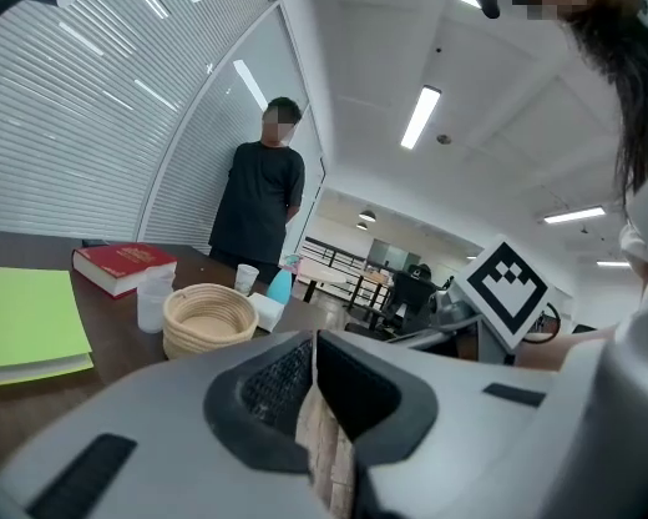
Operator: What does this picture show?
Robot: A gripper's wide-angle view of an office-like room, with a person in dark clothes standing beyond a brown table that holds a red book, a bright green item, a woven basket and other small things.
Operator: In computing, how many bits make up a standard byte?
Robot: Eight bits
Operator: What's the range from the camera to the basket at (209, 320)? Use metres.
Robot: 0.38
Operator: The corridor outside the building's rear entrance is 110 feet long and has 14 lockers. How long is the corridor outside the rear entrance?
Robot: 110 feet
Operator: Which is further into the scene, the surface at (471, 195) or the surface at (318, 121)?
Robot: surface at (471, 195)
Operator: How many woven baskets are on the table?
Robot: There is one woven basket.
